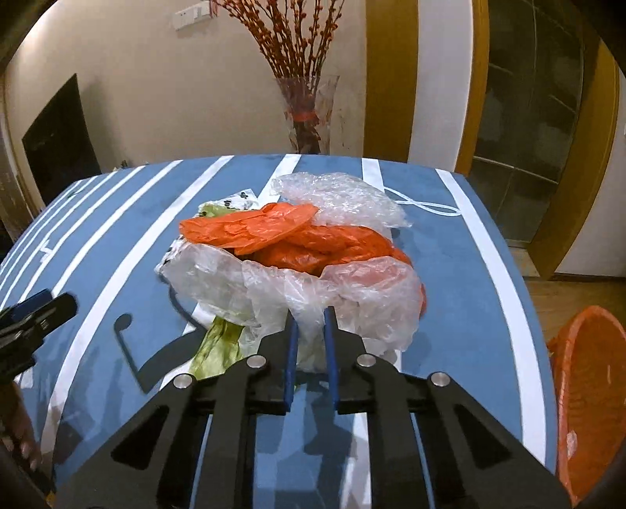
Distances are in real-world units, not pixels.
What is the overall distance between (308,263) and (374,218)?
0.243ft

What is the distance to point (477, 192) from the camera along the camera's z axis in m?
1.09

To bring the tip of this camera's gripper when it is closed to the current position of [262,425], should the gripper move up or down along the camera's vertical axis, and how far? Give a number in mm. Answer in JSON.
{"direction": "down", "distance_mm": 66}

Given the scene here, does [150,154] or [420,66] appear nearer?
[420,66]

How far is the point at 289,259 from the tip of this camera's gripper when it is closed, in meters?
0.04

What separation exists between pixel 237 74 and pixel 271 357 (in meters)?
0.90

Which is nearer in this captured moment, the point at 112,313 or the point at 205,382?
the point at 205,382

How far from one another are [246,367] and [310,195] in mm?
156

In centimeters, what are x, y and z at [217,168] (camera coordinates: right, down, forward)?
(-16.5, -15.0, 38.1)

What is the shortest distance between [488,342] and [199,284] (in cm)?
21.2

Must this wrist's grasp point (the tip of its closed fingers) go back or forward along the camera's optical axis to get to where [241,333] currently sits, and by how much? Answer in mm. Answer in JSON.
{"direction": "forward", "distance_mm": 21}

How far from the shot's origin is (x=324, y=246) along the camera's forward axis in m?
0.16

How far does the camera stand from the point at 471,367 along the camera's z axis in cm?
13.2

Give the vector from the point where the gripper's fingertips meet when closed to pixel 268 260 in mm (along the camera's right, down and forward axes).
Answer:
(-30, -32, 26)

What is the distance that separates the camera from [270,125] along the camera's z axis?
2.540 ft

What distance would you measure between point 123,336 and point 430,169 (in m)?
0.48

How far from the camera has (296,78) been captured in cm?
37.2

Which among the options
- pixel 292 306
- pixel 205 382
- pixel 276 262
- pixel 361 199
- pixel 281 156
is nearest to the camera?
pixel 205 382

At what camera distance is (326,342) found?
9.2 centimetres

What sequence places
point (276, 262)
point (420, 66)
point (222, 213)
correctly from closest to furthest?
point (276, 262)
point (222, 213)
point (420, 66)

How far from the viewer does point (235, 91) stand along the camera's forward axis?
68.9cm

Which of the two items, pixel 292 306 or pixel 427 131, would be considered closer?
pixel 292 306

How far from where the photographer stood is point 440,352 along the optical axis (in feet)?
0.48

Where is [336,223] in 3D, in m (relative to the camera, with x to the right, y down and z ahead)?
(0.017, -0.022, 0.173)

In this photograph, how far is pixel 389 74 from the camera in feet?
1.89

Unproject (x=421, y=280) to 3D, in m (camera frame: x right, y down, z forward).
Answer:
(0.095, 0.022, 0.195)

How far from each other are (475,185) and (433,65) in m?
0.78
